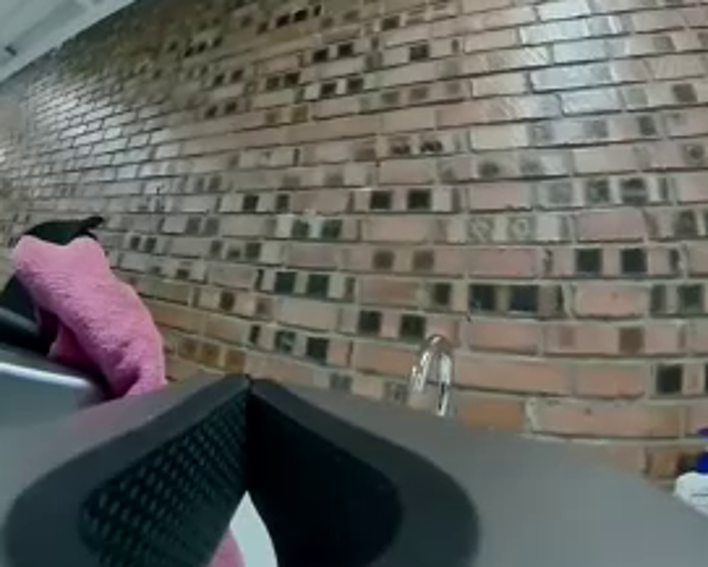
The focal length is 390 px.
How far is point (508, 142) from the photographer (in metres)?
0.72

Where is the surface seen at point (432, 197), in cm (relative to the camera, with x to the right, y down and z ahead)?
(15.4, -16.1, 75.9)

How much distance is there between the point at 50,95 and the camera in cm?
145.4

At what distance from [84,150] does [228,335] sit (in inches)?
40.12

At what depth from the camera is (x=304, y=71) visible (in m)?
0.92

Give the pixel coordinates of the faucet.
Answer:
[442,367]

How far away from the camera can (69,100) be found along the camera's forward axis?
1.36m

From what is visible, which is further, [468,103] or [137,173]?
[137,173]

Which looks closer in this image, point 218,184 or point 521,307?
point 521,307

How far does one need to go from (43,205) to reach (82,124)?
0.38 metres

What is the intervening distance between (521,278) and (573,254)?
97mm

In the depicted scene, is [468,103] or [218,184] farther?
[218,184]

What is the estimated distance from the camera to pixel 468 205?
73.2cm

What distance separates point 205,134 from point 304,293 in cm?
56.8

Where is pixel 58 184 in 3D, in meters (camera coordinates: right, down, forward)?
(-1.138, -0.341, 1.223)

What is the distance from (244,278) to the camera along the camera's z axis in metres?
0.86

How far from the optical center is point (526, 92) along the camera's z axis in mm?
726

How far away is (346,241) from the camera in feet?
2.62
